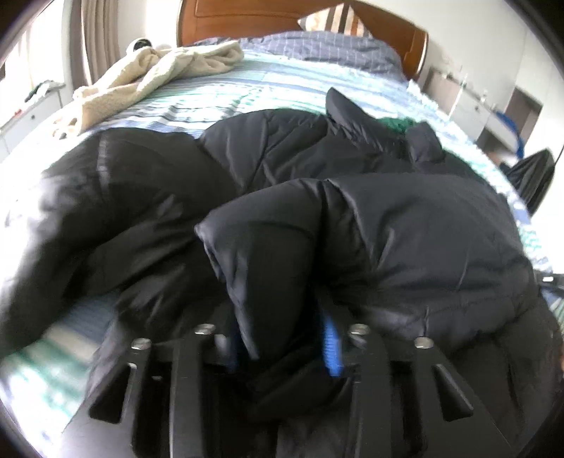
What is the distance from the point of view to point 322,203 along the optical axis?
0.380 ft

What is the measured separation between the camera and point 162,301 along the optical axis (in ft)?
0.309

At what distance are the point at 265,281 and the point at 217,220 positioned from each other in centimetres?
3.4

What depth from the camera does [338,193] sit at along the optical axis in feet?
0.403

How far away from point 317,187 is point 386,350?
0.294 ft

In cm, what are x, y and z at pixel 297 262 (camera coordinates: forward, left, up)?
(9.7, -0.8, -1.4)

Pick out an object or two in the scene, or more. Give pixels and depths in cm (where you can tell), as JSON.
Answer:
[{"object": "striped pillow", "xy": [335, 21]}, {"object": "blue checked pillow", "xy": [324, 45]}, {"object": "cream fleece blanket", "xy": [154, 74], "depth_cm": 27.4}, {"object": "dark chair", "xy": [532, 176]}, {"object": "wooden headboard", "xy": [268, 14]}, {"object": "large black puffer jacket", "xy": [268, 147]}]

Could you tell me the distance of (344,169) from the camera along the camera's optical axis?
0.543 feet

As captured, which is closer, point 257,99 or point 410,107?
point 257,99

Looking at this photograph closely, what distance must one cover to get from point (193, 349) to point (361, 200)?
11.4 cm

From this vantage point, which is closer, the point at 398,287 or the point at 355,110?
the point at 398,287

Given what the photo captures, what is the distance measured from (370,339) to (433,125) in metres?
0.729

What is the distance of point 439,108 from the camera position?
741 mm

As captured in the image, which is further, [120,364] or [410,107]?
[410,107]

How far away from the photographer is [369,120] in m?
0.215

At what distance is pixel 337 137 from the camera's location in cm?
19.7

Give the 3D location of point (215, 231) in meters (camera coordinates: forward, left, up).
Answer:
(0.090, 0.028, 0.001)

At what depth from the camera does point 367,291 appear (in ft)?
0.379
